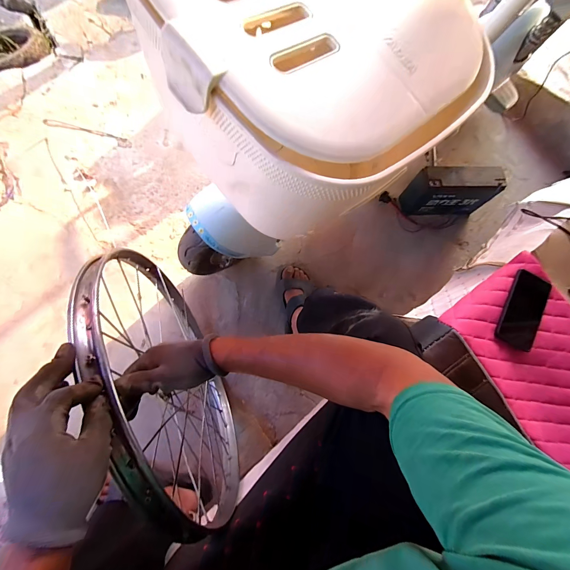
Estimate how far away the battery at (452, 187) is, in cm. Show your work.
Edge pixels: (403, 191), (503, 190)
Physical size ~ 31.8 cm
Size in the image = sqrt((503 - 403)**2 + (191 - 190)**2) = 100 px
Focal length ~ 290 px
Distance from the camera = focal length * physical size / size in the image = 290 * 31.8 / 100 = 92.2 cm
